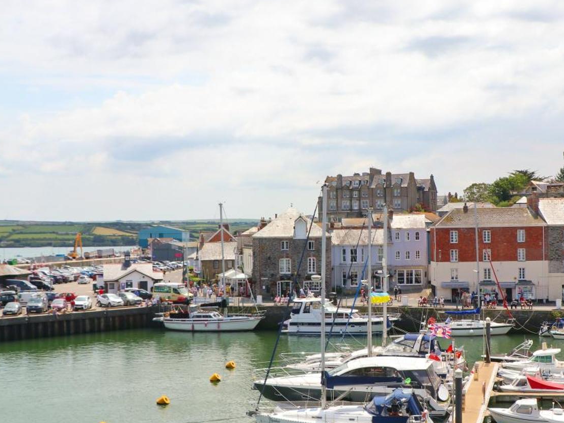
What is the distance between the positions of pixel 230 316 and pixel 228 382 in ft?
74.2

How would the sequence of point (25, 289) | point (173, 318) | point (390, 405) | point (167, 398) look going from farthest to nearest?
point (25, 289), point (173, 318), point (167, 398), point (390, 405)

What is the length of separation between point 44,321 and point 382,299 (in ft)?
95.5

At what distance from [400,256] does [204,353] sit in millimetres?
29274

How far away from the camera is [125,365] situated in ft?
167

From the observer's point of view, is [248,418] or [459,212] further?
[459,212]

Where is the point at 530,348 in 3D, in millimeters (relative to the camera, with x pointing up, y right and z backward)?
(-9618, 17371, -51899)

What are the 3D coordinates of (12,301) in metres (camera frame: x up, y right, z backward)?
(-8.13, -24.05, -71.62)

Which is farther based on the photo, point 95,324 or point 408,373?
point 95,324

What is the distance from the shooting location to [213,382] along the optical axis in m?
43.5

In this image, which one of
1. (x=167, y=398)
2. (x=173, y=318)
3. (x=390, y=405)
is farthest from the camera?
(x=173, y=318)

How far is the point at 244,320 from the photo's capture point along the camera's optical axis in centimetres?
6475

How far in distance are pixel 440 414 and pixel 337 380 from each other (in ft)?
15.7

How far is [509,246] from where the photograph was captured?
67287mm

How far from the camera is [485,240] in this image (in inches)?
2683

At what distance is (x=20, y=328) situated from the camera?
6428 cm

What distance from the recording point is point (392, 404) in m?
30.0

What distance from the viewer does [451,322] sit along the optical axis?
57799 mm

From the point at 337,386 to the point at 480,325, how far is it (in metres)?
26.8

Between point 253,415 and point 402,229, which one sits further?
point 402,229

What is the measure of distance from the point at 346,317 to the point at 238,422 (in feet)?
96.7

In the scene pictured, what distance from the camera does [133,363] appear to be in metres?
51.7

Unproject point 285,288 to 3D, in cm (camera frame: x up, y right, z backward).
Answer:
(-770, 36, -7677)
